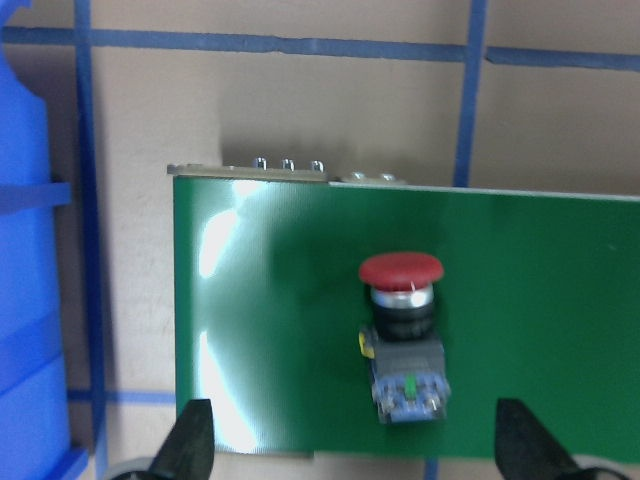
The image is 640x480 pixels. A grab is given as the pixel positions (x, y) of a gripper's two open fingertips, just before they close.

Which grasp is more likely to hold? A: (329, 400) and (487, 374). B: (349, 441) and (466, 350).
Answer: A

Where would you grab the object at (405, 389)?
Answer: [[323, 348], [481, 353]]

